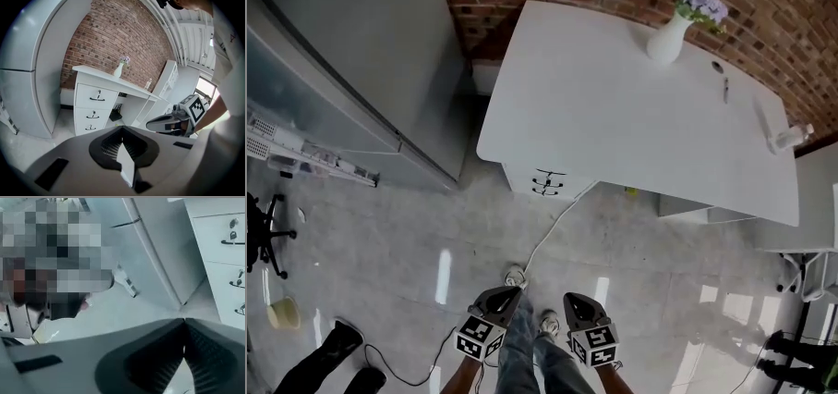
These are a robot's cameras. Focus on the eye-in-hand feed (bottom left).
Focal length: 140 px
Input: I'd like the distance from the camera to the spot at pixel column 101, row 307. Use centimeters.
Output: 159.5 cm
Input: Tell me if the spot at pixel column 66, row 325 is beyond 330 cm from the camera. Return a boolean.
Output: False
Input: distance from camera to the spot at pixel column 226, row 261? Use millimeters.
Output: 372 mm
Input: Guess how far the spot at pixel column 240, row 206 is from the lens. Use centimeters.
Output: 20.4 cm
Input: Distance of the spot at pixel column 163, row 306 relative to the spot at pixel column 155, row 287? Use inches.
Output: 9.3 in
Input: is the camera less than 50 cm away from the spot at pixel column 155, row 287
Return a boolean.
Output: False
